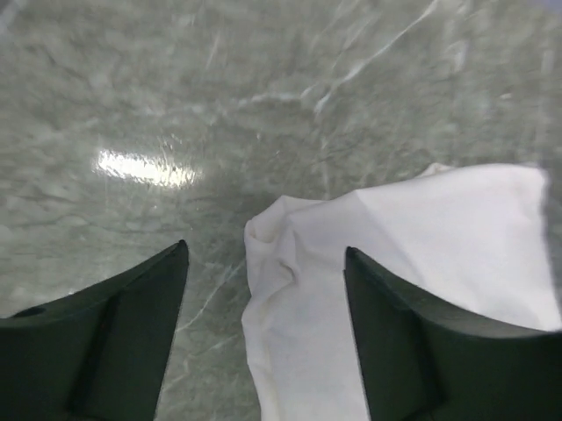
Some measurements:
Q1. Exercise: find the lateral displacement from the fingertips to the cloth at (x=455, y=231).
a) 17 cm to the right
b) 17 cm to the left
A1. a) 17 cm to the right

Q2. What depth would a depth sensor at the camera report for the cloth?
a) 31 cm
b) 55 cm
c) 95 cm
A2. a) 31 cm

